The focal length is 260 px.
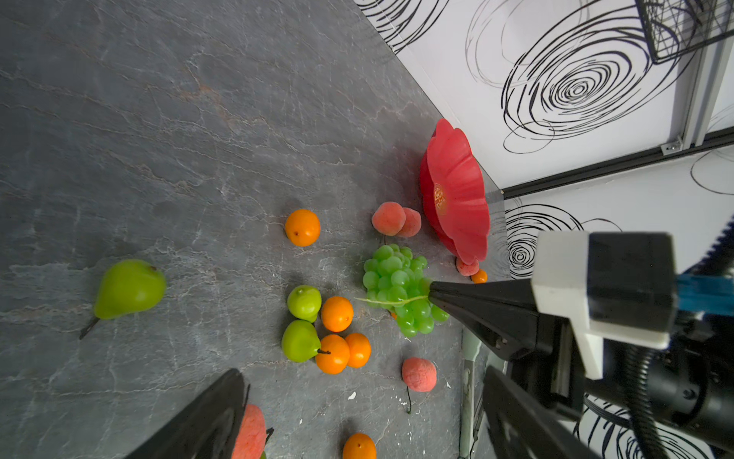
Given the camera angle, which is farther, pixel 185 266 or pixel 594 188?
pixel 594 188

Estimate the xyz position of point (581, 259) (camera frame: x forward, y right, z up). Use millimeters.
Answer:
(112, 95, -11)

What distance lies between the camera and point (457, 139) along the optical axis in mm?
519

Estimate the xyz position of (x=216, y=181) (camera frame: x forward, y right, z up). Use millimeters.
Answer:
(213, -123, 40)

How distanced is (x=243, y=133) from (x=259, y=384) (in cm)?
20.6

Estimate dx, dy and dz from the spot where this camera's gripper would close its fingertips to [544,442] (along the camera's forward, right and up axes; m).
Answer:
(-0.032, 0.044, 0.004)

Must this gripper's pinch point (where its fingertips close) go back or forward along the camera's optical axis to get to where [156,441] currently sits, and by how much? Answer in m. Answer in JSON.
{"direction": "back", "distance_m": 0.032}

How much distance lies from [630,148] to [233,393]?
39.02 inches

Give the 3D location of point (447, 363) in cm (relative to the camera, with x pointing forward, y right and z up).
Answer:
(43.3, 13.9, -20.6)

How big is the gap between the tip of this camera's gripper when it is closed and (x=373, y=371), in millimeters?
237

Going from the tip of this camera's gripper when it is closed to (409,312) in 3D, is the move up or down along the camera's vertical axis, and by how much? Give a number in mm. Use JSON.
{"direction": "down", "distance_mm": 20}

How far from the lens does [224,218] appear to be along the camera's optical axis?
0.213 m

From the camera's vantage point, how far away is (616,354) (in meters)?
0.156

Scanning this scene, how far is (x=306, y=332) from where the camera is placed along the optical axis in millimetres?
220

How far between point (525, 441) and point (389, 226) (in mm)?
265

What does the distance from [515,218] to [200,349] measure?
0.952m

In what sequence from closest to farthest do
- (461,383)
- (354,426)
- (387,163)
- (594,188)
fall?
(354,426), (387,163), (461,383), (594,188)

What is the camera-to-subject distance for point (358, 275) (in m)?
0.314

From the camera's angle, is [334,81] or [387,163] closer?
[334,81]

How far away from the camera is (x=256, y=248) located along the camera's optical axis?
0.228 meters

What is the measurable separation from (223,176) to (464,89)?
22.19 inches

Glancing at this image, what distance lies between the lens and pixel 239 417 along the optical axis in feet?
0.304

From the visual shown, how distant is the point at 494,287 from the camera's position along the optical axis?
19.2 cm

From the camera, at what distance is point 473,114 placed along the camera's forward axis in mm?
640

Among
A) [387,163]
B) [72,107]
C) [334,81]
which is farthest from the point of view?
[387,163]

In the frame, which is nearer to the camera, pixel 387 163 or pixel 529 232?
pixel 387 163

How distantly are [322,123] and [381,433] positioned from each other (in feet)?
1.155
